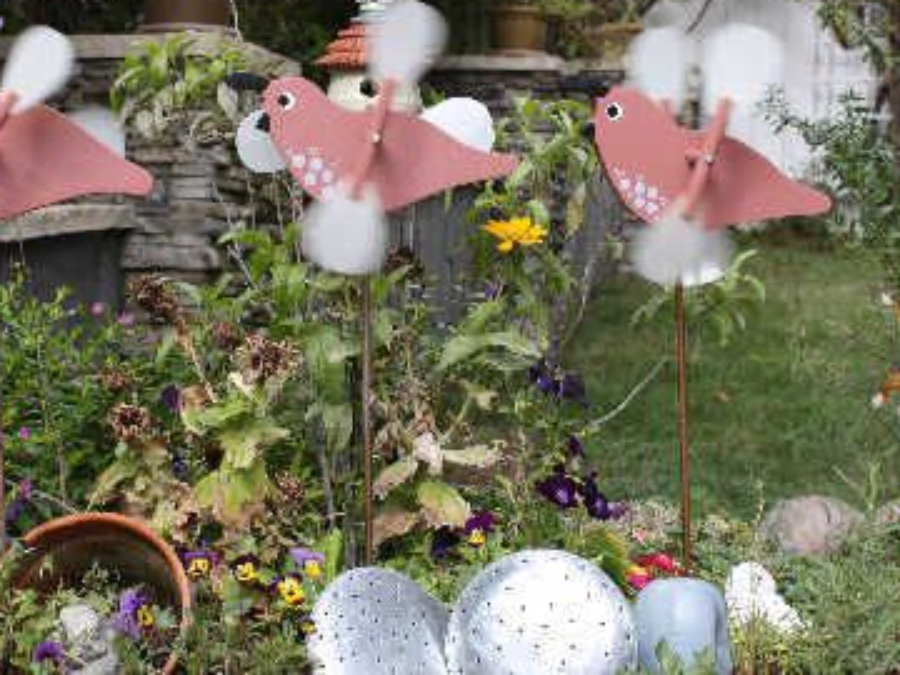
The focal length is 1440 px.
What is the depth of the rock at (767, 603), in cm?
248.5
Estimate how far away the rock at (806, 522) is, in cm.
342.0
